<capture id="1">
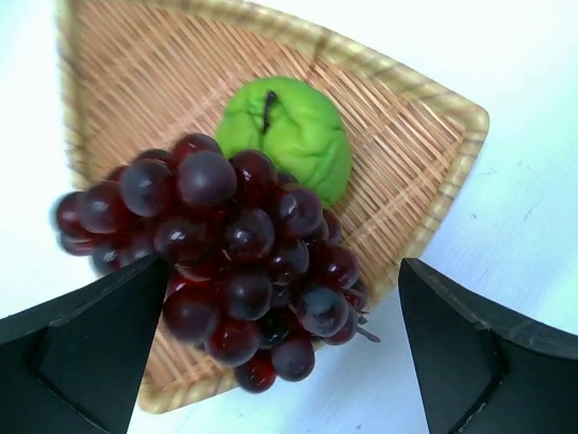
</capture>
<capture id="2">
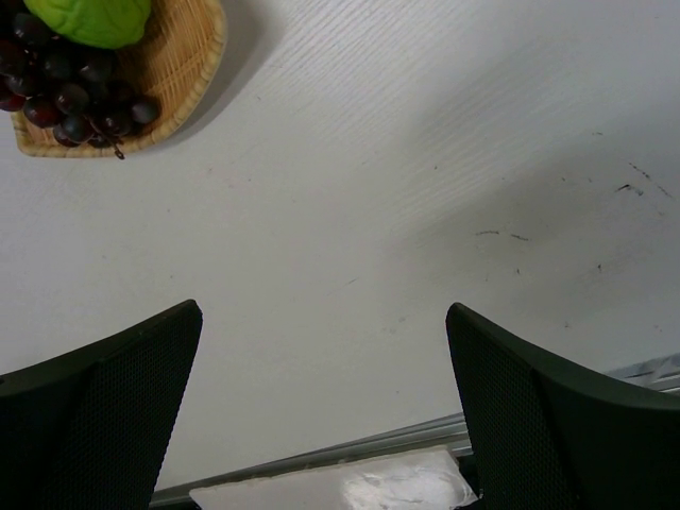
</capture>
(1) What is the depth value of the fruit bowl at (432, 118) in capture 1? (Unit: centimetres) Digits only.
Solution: 21.6
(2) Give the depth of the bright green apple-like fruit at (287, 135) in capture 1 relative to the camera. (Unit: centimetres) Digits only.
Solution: 18.1
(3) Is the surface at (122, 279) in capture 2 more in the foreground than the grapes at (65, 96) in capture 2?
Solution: No
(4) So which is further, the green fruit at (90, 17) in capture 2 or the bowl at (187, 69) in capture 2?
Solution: bowl
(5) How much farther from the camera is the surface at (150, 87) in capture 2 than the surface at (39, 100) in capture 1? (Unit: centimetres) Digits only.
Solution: 4.7
